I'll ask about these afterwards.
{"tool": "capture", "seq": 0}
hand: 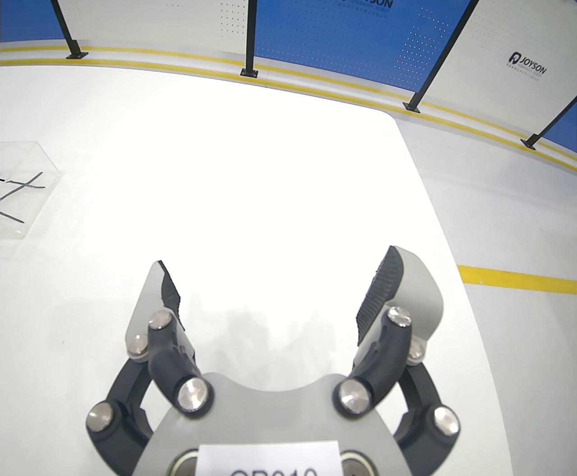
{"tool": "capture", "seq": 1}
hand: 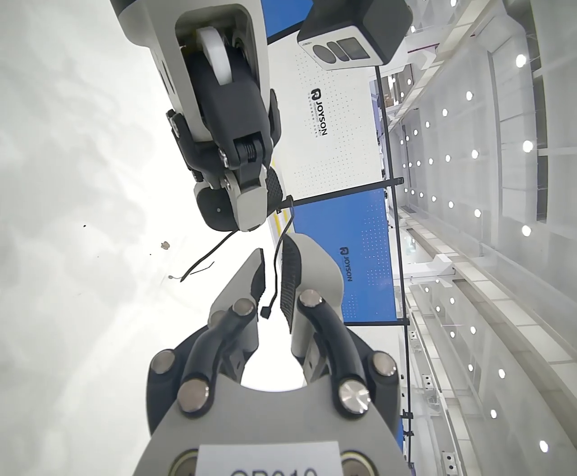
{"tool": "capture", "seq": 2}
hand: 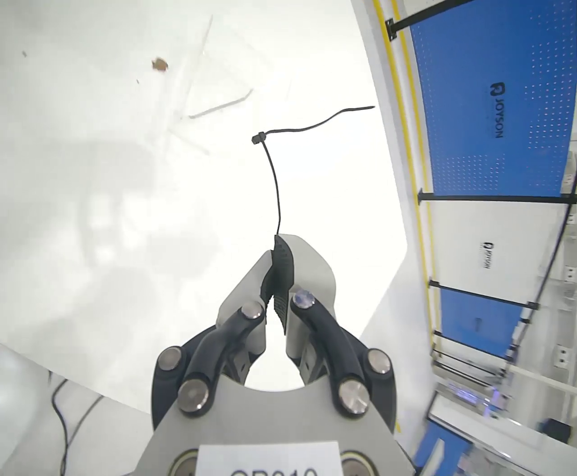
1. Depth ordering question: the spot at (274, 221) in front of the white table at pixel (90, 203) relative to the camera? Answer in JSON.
{"value": false}
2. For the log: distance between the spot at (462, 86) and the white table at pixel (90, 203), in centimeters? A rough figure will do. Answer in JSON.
{"value_cm": 220}
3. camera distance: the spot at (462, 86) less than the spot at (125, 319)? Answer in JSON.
{"value": false}
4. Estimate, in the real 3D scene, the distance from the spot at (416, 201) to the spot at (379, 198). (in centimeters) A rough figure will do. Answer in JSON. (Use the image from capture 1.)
{"value_cm": 581}
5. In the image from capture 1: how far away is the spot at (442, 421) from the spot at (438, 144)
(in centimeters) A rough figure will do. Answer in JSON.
{"value_cm": 593}
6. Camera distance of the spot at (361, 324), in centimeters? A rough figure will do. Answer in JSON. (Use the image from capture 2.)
{"value_cm": 50}
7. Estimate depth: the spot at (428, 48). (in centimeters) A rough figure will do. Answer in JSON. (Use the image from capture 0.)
{"value_cm": 161}
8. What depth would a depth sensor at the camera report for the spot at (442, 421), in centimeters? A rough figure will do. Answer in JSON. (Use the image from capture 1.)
{"value_cm": 397}
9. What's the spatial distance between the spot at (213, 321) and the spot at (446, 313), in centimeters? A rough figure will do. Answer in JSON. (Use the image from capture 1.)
{"value_cm": 644}
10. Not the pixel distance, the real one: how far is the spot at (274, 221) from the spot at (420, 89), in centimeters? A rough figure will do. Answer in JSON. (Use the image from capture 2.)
{"value_cm": 210}
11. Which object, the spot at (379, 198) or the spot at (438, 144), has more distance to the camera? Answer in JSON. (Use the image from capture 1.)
{"value": "spot at (438, 144)"}
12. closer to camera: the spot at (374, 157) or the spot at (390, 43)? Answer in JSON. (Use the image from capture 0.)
{"value": "spot at (374, 157)"}
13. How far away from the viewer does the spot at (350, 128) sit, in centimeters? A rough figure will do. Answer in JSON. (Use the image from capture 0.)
{"value_cm": 39}
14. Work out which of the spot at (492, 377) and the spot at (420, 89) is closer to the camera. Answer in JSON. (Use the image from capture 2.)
{"value": "spot at (420, 89)"}
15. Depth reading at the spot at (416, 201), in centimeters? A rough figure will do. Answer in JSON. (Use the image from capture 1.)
{"value_cm": 639}
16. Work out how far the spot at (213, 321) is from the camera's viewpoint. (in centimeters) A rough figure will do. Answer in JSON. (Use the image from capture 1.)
{"value_cm": 8}
